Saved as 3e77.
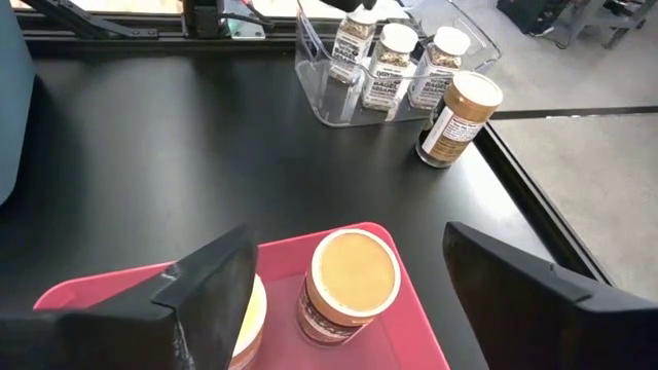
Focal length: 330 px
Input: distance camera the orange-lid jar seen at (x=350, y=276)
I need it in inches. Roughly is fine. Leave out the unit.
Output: 8
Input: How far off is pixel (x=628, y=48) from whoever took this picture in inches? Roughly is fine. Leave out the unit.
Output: 120
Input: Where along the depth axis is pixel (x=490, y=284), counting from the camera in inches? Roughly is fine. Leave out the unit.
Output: 3
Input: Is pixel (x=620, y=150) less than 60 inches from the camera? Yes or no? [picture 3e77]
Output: no
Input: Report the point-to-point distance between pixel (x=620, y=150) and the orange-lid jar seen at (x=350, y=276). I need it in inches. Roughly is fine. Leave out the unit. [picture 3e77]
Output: 103
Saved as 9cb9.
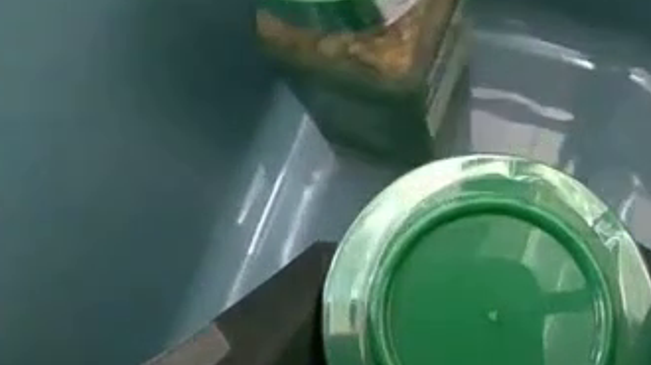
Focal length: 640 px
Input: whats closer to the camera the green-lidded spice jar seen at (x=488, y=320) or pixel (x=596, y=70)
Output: green-lidded spice jar seen at (x=488, y=320)
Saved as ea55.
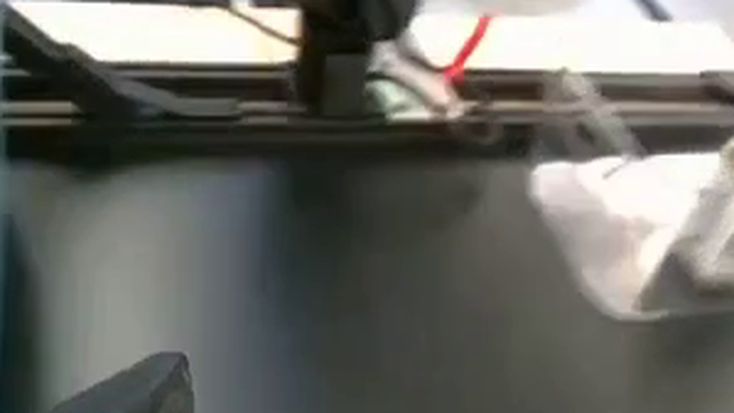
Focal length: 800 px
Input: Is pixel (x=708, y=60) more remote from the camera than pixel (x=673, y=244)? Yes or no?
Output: yes
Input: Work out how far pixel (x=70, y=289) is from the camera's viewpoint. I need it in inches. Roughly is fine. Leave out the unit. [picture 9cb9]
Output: 7
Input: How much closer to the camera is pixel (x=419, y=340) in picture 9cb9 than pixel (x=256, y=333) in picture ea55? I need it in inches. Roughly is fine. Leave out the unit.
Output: 13
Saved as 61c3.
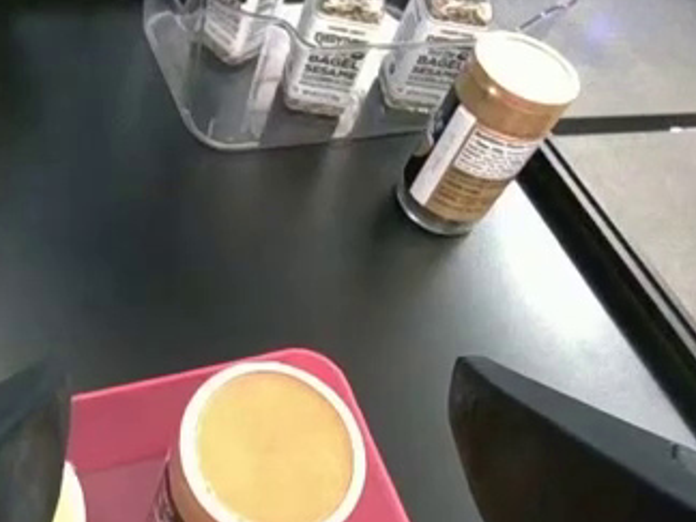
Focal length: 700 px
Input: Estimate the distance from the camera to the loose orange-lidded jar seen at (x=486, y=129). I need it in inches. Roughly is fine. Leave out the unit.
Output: 16
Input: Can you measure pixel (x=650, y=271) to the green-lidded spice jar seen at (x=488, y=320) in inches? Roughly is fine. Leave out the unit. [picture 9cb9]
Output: 1
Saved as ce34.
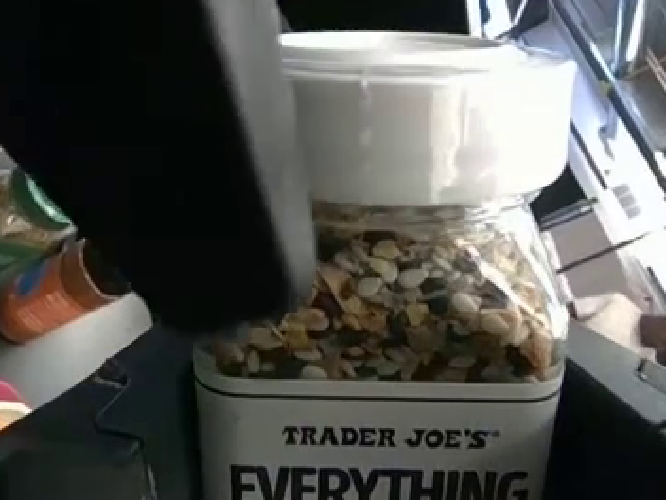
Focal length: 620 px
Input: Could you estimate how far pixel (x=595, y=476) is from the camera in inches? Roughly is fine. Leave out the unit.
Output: 3
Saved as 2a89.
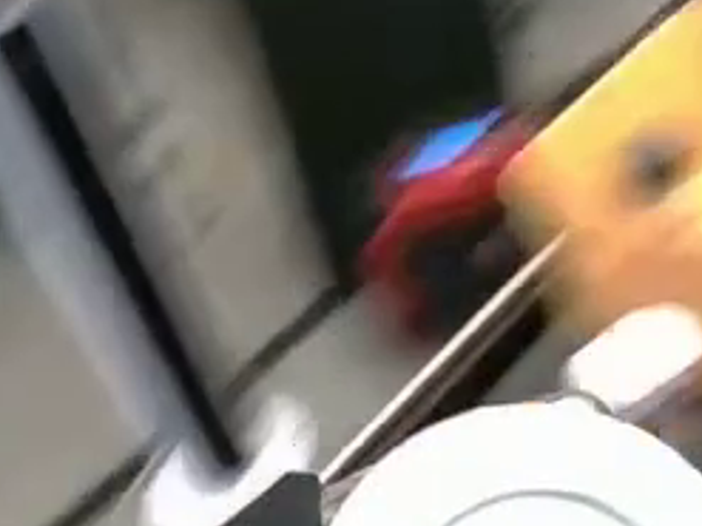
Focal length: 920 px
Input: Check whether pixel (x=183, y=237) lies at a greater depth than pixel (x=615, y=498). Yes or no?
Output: yes
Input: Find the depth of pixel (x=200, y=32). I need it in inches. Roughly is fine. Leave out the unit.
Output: 149
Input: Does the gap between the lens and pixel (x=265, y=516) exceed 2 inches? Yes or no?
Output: yes
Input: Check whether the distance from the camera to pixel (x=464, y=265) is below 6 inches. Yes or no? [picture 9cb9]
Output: yes
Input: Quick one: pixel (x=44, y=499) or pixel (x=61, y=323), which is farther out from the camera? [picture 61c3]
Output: pixel (x=61, y=323)
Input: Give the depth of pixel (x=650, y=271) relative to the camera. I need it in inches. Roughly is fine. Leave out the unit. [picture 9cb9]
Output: 3
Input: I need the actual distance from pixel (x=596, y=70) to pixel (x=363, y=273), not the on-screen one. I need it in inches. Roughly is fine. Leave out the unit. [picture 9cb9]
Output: 7
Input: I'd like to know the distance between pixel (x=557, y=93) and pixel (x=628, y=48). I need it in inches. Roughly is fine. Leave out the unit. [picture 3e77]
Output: 58
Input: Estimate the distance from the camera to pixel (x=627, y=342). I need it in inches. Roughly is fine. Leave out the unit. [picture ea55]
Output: 17
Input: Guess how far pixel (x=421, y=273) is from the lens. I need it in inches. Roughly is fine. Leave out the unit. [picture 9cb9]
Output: 3
